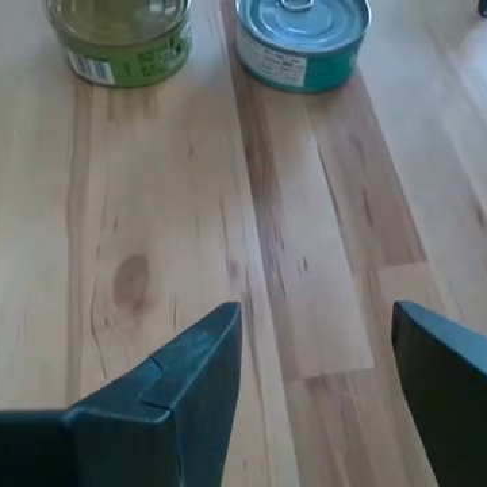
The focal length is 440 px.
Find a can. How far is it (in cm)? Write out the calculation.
Position in the image: (125, 38)
Endpoints: (60, 43), (191, 43)
Size in pixels = 191 - 60 = 131 px
Actual size: about 7.7 cm
Depth = focal length * actual size / size in pixels = 440 * 7.7 / 131 = 25.9 cm
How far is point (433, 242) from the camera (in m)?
0.240
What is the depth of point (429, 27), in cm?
33.1
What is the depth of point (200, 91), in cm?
27.9
